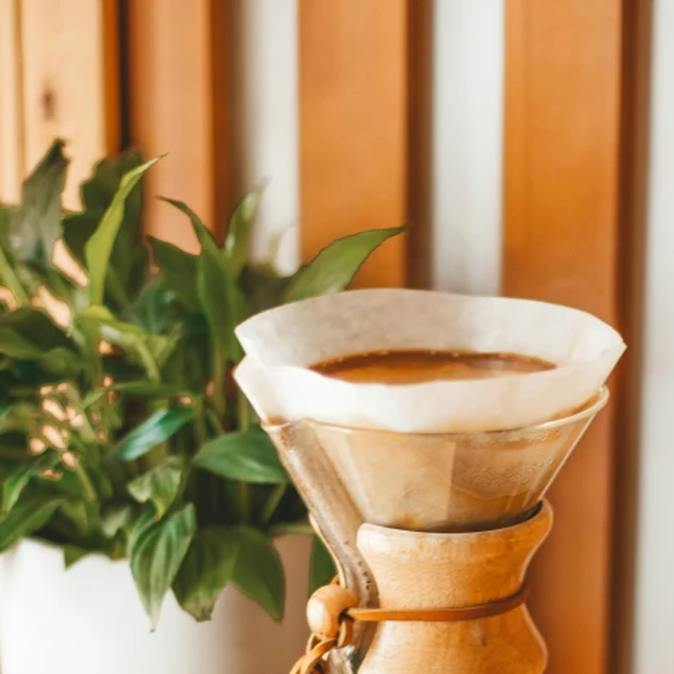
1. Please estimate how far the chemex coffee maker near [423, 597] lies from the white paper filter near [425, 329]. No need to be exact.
Around 155 millimeters
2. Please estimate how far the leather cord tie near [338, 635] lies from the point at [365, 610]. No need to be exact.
Around 15 millimeters
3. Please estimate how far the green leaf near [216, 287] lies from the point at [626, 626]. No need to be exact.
Around 273 millimeters
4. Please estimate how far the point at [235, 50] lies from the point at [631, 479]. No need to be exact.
Around 311 millimeters
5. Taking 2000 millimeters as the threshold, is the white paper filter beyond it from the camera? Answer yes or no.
No
